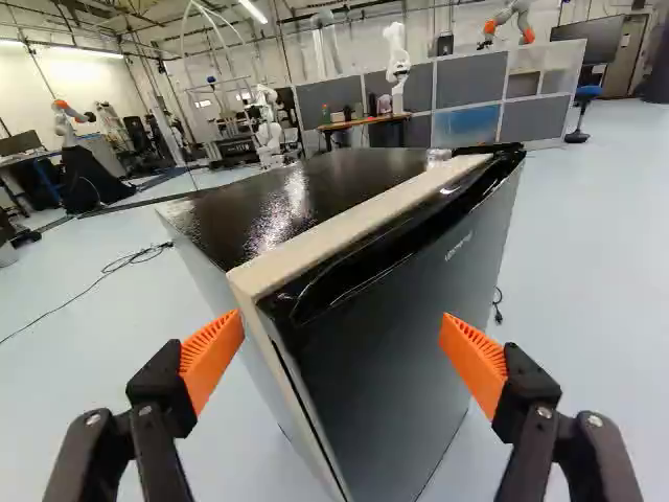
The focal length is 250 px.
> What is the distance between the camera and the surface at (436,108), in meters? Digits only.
3.174
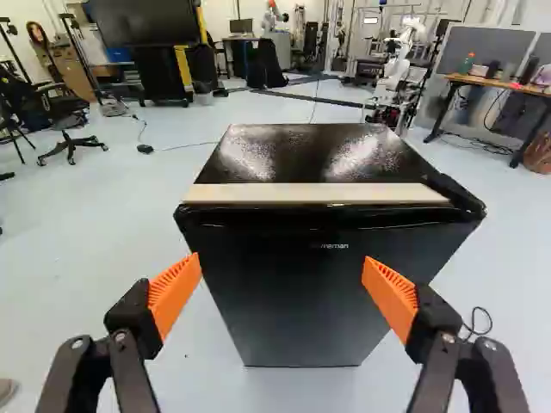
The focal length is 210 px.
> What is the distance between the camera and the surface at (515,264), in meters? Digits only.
1.216
